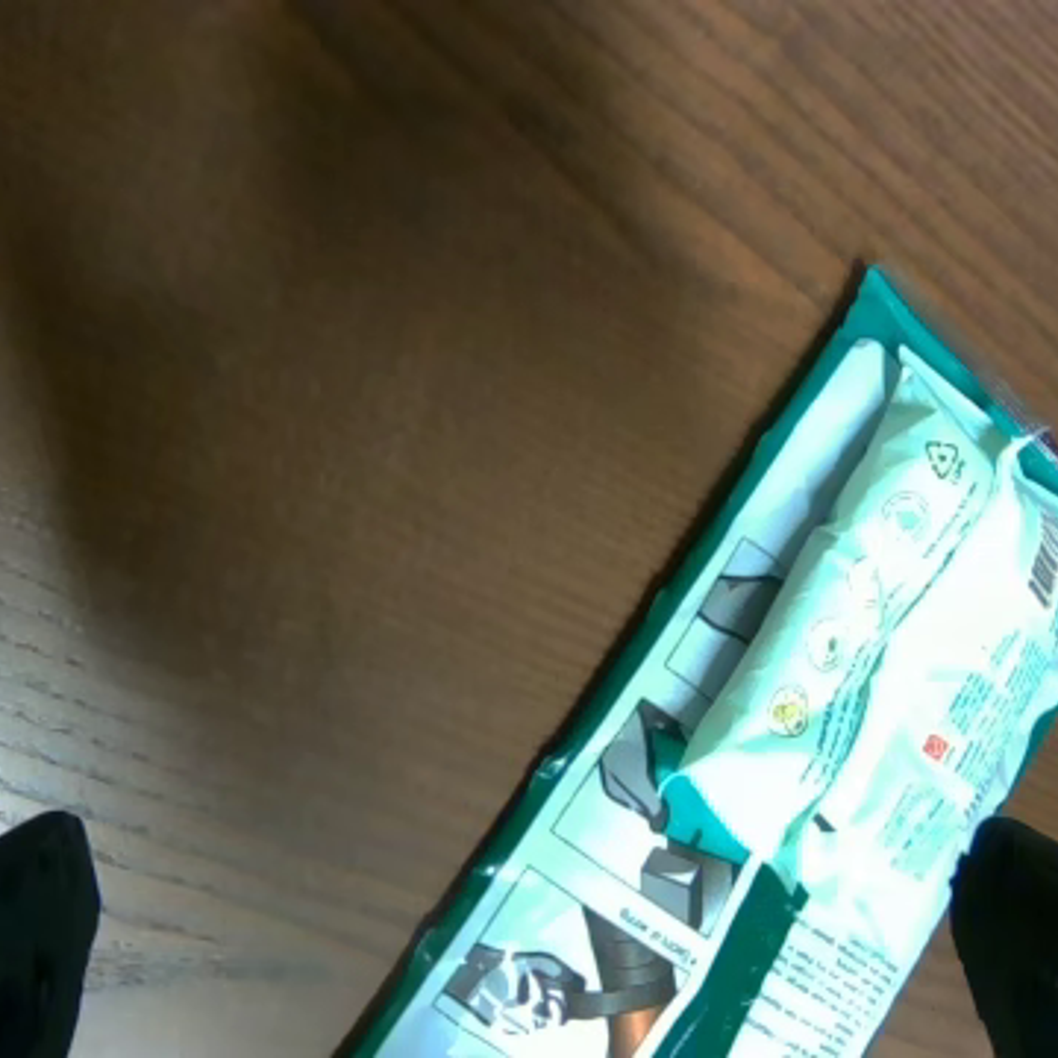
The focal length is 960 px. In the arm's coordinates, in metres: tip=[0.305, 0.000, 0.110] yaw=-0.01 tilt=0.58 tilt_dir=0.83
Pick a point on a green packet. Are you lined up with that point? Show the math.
Green packet: pixel (695, 906)
Spot straight below the gripper: (289, 667)
Offset right in the picture: about 0.094 m
Offset up in the picture: about -0.062 m
Picture right, in the arm's axes = (cos(yaw), sin(yaw)) = (cos(-0.01), sin(-0.01)) = (1.000, -0.010)
Picture up, in the arm's axes = (-sin(yaw), cos(yaw)) = (0.010, 1.000)
Move = offset right * picture right + offset up * picture up = 0.094 * (1.000, -0.010) + (-0.062) * (0.010, 1.000) = (0.093, -0.063) m
Target = tip + move = (0.305, 0.000) + (0.093, -0.063) = (0.398, -0.063) m
Distance to move = sqrt(0.093^2 + (-0.063)^2) = 0.112 m
Lined up (within 0.02 m)? 0.112 >= 0.02, so no
